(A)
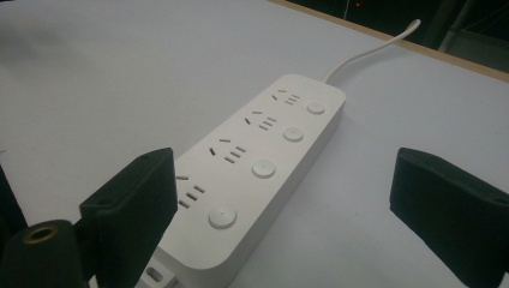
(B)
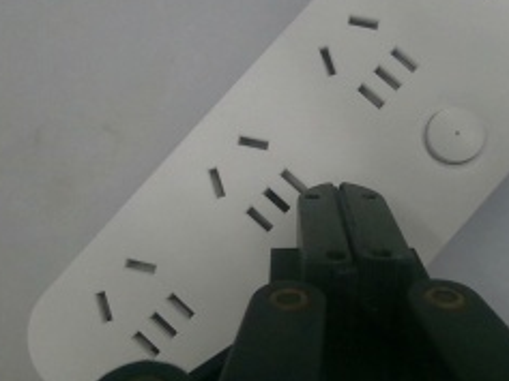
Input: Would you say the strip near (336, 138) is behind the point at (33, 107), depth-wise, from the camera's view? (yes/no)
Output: No
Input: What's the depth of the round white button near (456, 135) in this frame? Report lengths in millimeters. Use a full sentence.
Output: Relative to the camera, the round white button near (456, 135) sits at a depth of 113mm.
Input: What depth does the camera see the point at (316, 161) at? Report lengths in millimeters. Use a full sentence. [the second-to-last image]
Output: As far as I can tell, the point at (316, 161) is 220mm from the camera.
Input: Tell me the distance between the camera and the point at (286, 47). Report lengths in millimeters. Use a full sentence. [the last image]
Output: In camera coordinates, the point at (286, 47) has a depth of 120mm.
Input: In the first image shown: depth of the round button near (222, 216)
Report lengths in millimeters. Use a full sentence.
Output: As far as I can tell, the round button near (222, 216) is 139mm from the camera.
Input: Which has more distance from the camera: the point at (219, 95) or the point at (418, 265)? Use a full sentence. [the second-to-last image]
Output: Comparing the point at (418, 265) with the point at (219, 95), the object at greater depth is the point at (219, 95).
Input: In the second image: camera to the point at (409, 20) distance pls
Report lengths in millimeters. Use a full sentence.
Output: The camera is separated from the point at (409, 20) by 117mm.
